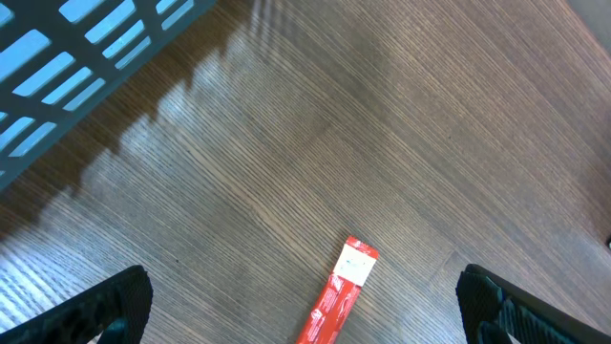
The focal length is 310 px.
Measured in 3D, the distance from the spot at 268,146 to the flat red sachet at 336,296 is 134 mm.
Measured point to point, the spot at 570,55 and the spot at 289,241 are 353 mm apart.
The range from the camera to the spot at 579,103 is 326 mm.
The z-distance from the camera to the spot at 570,55 is 326 mm.
Weighing the spot at 516,192 against the flat red sachet at 336,296 for camera distance, the nearer is the flat red sachet at 336,296.
The spot at 246,317 sits 243 mm from the camera.
